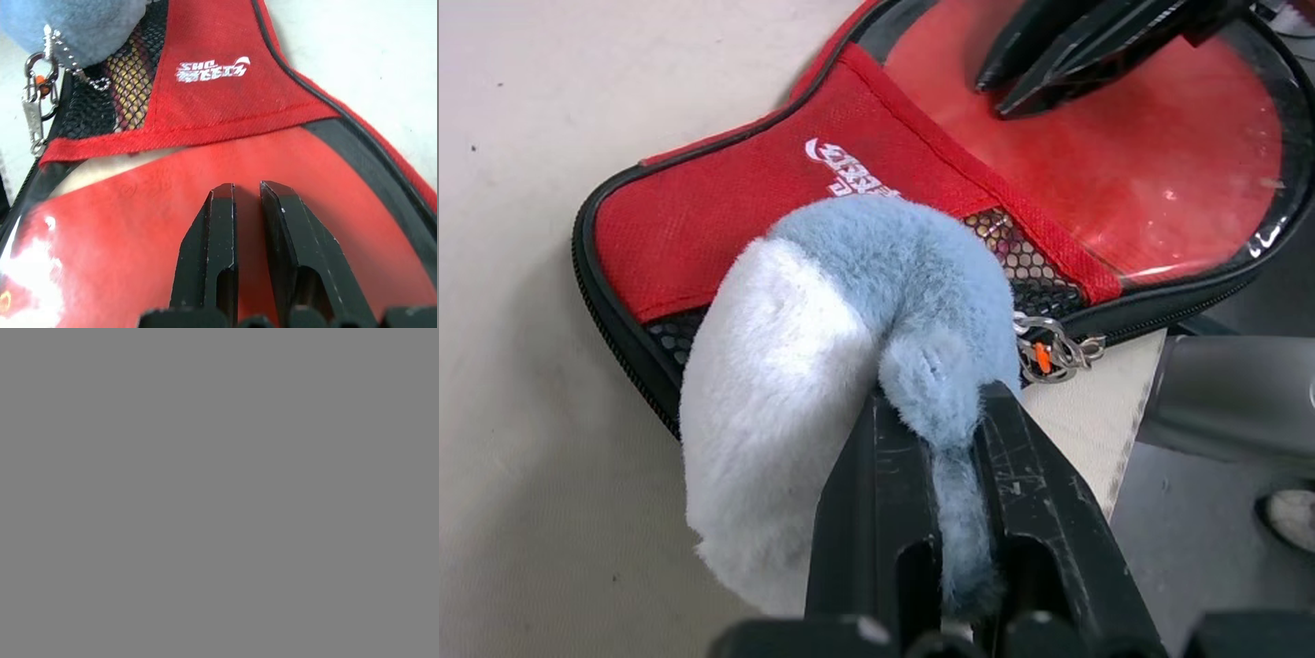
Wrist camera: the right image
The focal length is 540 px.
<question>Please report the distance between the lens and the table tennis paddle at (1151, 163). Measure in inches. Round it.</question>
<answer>7 inches</answer>
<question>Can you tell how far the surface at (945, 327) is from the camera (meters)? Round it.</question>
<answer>0.09 meters</answer>
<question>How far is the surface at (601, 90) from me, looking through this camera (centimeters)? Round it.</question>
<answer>17 centimeters</answer>
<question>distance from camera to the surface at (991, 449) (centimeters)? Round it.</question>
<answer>7 centimeters</answer>
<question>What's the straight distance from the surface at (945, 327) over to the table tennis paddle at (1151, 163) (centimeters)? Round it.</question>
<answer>14 centimeters</answer>
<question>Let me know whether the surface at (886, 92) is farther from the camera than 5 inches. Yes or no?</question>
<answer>Yes</answer>
